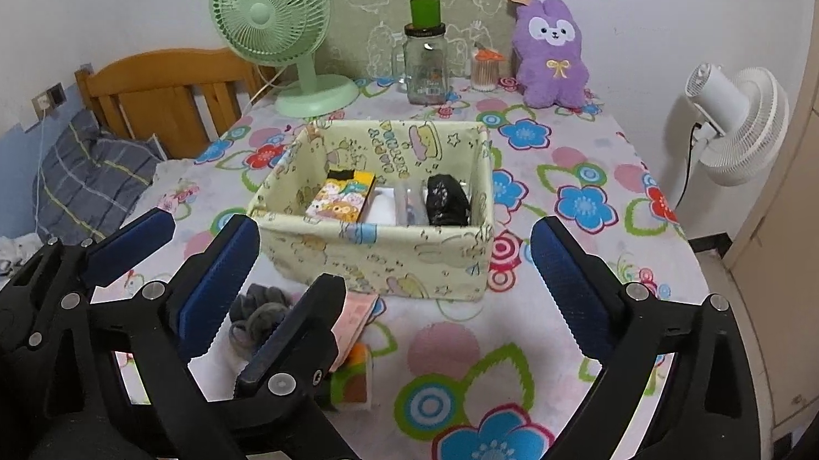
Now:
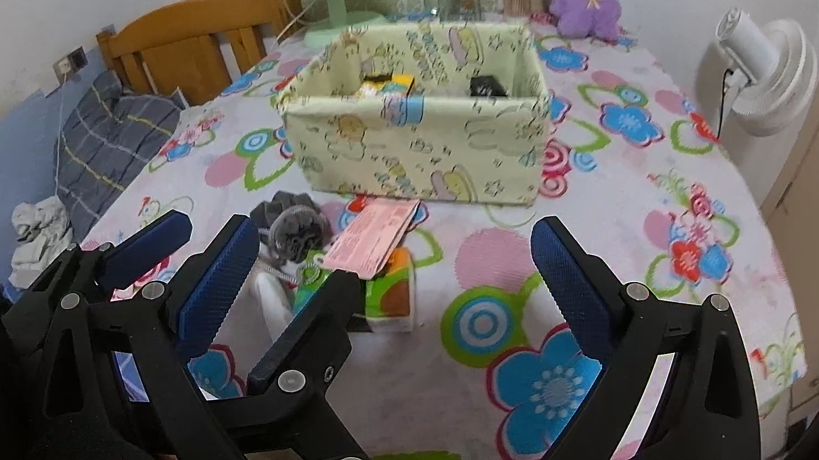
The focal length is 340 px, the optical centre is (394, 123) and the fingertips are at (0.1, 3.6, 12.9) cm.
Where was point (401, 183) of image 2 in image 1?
[361, 283]
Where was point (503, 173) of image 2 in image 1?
[450, 280]
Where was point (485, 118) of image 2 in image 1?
[432, 243]
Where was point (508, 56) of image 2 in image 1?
[466, 152]
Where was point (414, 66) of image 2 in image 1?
[376, 159]
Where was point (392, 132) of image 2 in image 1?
[350, 247]
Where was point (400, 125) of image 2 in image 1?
[357, 244]
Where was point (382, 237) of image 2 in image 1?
[344, 334]
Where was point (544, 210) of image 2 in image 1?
[491, 305]
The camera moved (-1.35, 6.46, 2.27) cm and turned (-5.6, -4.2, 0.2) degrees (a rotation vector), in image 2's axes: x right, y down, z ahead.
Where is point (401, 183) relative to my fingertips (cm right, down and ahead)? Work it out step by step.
In image 1: (361, 283)
Lens distortion: too large to triangulate
Depth by eye ~ 26.0 cm
Right of the camera = (x - centre x) * depth / focal length = (401 - 394) * 26.0 / 340 = 0.5 cm
Down from the camera = (y - centre y) * depth / focal length = (183 - 123) * 26.0 / 340 = 4.6 cm
From the fingertips = (right, down, depth) - fingertips = (0.5, 4.6, 26.0) - (0.1, 3.6, 12.9) = (0.4, 1.0, 13.1) cm
Between the fingers? no
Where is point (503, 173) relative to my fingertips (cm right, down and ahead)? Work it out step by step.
In image 1: (450, 280)
Lens distortion: too large to triangulate
Depth by eye ~ 23.2 cm
Right of the camera ~ 7.8 cm
Down from the camera ~ 3.6 cm
From the fingertips = (right, down, depth) - fingertips = (7.8, 3.6, 23.2) - (0.1, 3.6, 12.9) = (7.7, 0.0, 10.3) cm
Between the fingers? no
